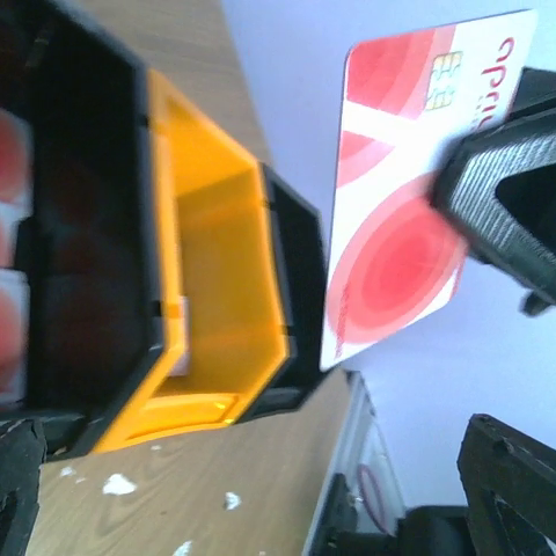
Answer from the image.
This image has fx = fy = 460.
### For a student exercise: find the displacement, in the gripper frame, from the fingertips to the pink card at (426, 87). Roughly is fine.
1 in right, then 3 in up, then 1 in forward

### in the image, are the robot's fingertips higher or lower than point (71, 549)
higher

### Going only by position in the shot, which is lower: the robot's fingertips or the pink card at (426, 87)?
the robot's fingertips

